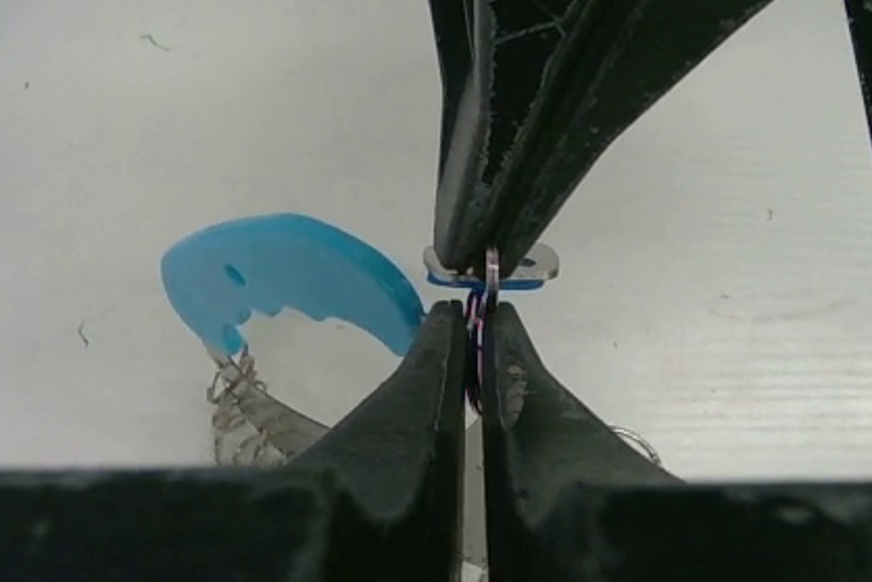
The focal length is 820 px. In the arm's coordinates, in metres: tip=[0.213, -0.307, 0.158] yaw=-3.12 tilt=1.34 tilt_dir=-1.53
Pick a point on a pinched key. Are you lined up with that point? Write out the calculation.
Pinched key: pixel (487, 305)
Going straight down, the gripper lands at: (473, 318)
Gap right in the picture ~ 0.004 m
Gap up in the picture ~ -0.002 m
Picture right, in the arm's axes = (cos(yaw), sin(yaw)) = (cos(-3.12), sin(-3.12)) = (-1.000, -0.022)
Picture up, in the arm's axes = (-sin(yaw), cos(yaw)) = (0.022, -1.000)
Move = gap right * picture right + gap up * picture up = 0.004 * (-1.000, -0.022) + (-0.002) * (0.022, -1.000) = (-0.004, 0.002) m
Target = tip + move = (0.213, -0.307) + (-0.004, 0.002) = (0.209, -0.305) m
Distance to move = sqrt((-0.004)**2 + 0.002**2) = 0.004 m
Lined up (within 0.02 m)? 0.004 < 0.02, so yes
